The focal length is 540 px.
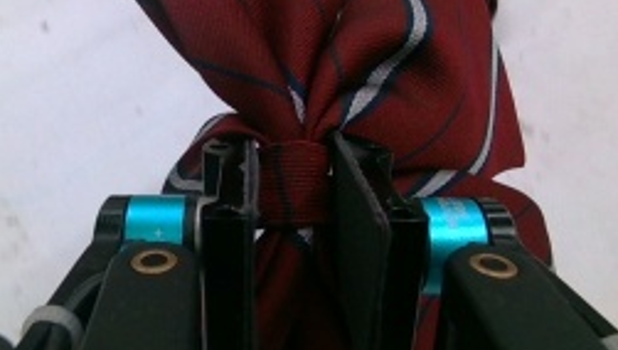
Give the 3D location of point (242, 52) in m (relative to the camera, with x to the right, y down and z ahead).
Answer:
(-0.014, -0.025, 0.108)

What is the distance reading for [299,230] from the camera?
107mm

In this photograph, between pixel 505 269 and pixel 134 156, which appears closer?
pixel 505 269

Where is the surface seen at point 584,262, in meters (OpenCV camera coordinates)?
(0.115, 0.037, 0.244)

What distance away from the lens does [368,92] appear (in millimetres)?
122

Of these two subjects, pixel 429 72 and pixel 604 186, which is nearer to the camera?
pixel 429 72

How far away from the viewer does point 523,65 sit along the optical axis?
31.8cm

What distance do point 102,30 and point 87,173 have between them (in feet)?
0.37

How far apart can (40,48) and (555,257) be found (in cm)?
29.3

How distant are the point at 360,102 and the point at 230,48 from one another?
3.2 cm

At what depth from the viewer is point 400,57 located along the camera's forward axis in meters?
0.12

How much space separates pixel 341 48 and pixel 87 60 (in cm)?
22.9

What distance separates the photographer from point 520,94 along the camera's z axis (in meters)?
0.30

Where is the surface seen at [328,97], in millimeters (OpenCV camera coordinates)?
(4, -17, 119)

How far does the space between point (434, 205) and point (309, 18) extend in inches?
2.06

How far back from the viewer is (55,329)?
62 millimetres

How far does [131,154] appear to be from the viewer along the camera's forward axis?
0.26 m

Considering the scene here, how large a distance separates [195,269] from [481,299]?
0.04 m

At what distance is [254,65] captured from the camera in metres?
0.11

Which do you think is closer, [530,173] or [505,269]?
[505,269]

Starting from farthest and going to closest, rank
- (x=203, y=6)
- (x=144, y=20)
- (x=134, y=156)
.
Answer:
(x=144, y=20), (x=134, y=156), (x=203, y=6)

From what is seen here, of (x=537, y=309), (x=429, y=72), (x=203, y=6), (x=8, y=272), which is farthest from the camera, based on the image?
(x=8, y=272)

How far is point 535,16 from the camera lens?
0.35 metres
